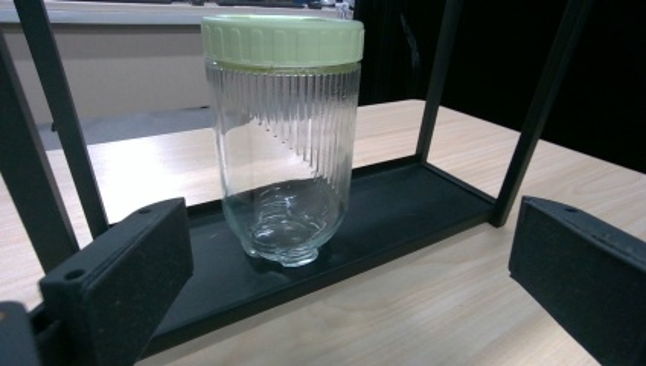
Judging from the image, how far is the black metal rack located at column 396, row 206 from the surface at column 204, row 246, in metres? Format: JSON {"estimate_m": 0.153}
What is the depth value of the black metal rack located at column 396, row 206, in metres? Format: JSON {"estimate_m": 0.276}
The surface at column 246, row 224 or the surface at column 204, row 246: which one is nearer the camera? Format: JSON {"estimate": "surface at column 246, row 224"}
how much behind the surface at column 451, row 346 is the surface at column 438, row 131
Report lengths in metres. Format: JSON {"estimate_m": 0.304}
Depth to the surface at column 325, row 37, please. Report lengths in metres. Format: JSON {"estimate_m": 0.136}
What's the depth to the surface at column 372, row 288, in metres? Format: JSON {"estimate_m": 0.215}
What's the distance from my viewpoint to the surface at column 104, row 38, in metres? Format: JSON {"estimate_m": 1.268}
